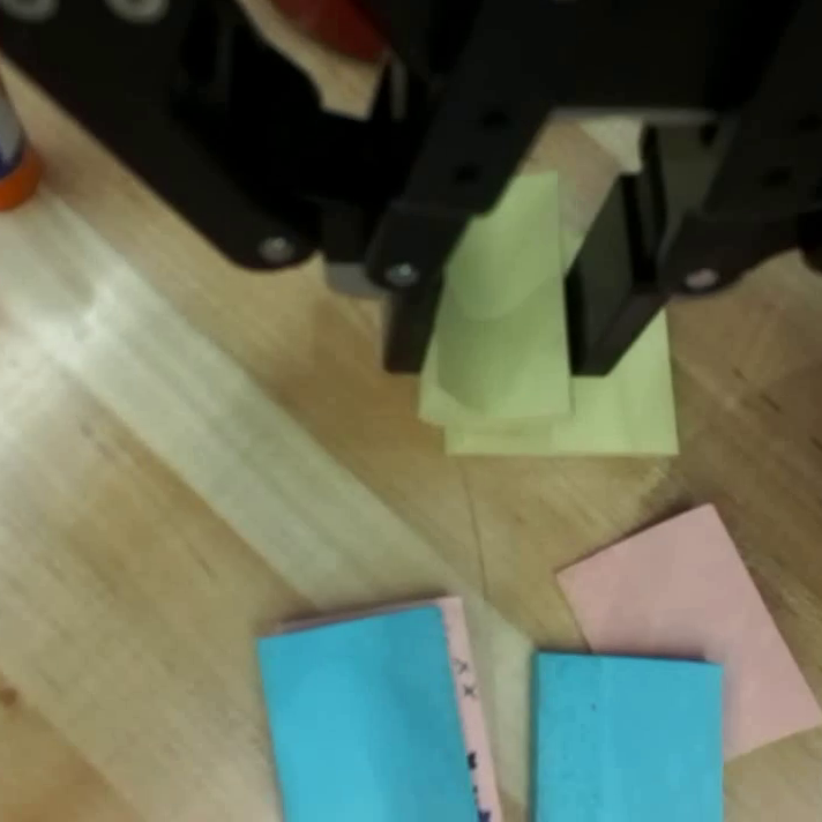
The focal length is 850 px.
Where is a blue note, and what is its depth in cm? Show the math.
Location: (356, 675)
Edge pixels: (273, 746), (457, 713)
Span in the image = √((457 - 273)² + (746 - 713)²) = 187 px
Real span ≈ 4.0 cm
Distance from the camera = focal length · real span / span in the image = 850 · 4.0 / 187 = 18.2 cm
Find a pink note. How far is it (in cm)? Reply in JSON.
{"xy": [664, 595], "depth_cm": 19.0}
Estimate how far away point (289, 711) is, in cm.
17.9
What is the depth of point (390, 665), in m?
0.181
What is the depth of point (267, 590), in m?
0.190
